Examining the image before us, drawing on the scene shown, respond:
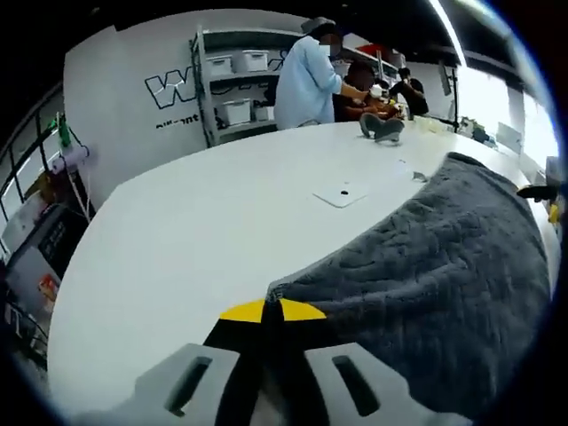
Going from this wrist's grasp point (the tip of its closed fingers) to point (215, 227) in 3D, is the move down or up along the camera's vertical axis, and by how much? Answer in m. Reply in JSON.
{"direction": "up", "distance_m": 0.035}

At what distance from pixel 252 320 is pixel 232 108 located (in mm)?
2034

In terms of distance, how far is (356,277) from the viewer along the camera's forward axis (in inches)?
4.72

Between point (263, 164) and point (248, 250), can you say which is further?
point (263, 164)

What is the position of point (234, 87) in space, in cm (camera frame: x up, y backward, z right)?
(161.5, -192.5, -55.9)

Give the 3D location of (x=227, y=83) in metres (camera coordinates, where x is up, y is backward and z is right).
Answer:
(1.520, -1.724, -0.594)

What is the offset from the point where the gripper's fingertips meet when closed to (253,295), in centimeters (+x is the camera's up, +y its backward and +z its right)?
(-1.2, -1.2, -1.7)

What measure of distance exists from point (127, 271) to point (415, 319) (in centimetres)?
28.5

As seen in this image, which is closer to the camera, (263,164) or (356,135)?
(263,164)

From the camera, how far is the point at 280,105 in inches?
39.28

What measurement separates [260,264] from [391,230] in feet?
0.412

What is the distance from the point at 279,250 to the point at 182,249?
11.2 cm

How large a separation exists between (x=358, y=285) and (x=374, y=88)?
1.128 metres

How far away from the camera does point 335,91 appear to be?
84.8 centimetres

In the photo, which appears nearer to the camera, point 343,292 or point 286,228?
point 343,292

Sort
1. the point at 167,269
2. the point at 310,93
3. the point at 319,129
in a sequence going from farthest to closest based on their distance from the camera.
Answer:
the point at 310,93 > the point at 319,129 > the point at 167,269

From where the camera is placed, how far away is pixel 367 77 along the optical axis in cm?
104.1

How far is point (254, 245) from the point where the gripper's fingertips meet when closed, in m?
0.068

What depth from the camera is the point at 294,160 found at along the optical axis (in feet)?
1.279

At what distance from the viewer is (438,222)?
0.460 ft

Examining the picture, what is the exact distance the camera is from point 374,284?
0.112 m

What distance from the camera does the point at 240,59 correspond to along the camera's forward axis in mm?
1346

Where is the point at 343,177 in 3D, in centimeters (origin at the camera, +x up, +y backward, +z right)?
(6.1, -29.2, 10.6)

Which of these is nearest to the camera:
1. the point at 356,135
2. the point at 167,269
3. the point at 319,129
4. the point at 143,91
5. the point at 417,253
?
the point at 417,253

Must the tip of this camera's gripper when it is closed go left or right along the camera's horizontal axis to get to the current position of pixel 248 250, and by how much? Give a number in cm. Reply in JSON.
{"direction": "left", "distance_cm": 2.8}

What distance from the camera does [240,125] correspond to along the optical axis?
169.5 cm

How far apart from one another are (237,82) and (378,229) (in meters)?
2.382
